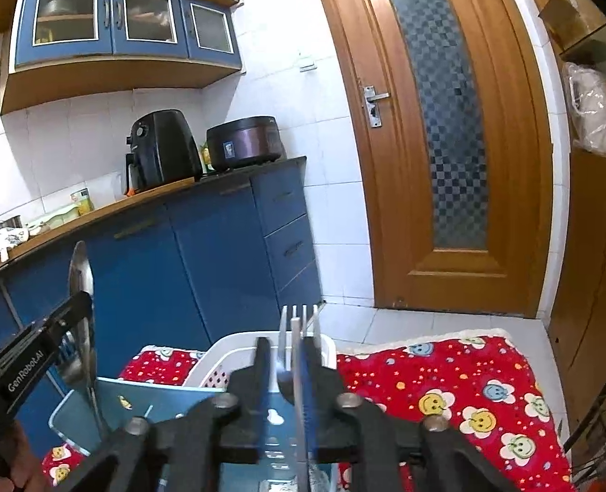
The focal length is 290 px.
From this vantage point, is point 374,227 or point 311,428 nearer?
point 311,428

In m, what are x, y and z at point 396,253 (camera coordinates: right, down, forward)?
(0.425, 0.026, 1.254)

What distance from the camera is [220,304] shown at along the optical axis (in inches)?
33.91

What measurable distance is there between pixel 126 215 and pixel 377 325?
3.707ft

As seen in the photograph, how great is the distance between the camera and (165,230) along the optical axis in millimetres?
680

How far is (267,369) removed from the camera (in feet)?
0.310

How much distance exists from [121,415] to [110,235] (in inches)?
19.51

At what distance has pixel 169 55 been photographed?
2.780 feet

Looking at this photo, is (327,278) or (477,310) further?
(327,278)

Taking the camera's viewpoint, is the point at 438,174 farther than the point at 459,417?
Yes

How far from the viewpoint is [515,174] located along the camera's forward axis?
0.902m

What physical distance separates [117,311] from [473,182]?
4.215 ft

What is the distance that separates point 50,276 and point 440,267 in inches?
53.65

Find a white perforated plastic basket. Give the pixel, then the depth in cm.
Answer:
(216, 364), 26.8 cm

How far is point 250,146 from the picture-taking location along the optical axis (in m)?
1.086

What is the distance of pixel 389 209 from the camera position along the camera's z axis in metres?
1.199

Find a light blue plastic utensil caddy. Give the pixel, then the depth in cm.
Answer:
(71, 421), 12.7 cm

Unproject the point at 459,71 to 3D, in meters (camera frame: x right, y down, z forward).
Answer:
(0.626, -0.706, 0.858)

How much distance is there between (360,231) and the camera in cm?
133.3
